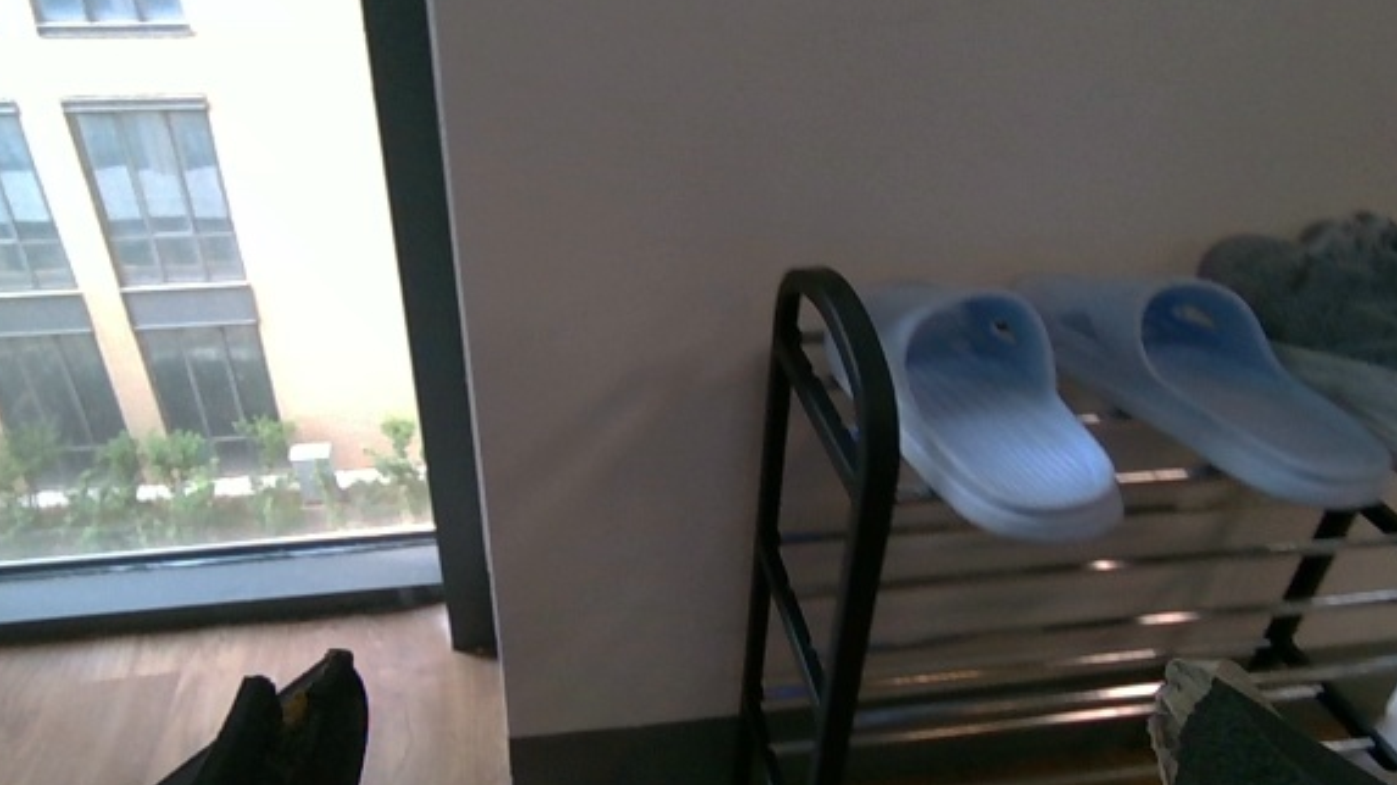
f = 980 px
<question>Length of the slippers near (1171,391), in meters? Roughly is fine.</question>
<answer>Looks like 0.20 m.</answer>
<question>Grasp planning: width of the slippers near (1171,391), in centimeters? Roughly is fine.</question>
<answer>I'd estimate 8 cm.</answer>
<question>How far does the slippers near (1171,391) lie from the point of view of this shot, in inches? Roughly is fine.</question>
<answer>The slippers near (1171,391) sits about 20 in away.</answer>
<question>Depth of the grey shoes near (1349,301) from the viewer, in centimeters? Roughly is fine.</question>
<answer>About 52 cm.</answer>
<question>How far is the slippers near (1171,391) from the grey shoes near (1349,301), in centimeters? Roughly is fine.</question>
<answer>Straight line: 12 cm.</answer>
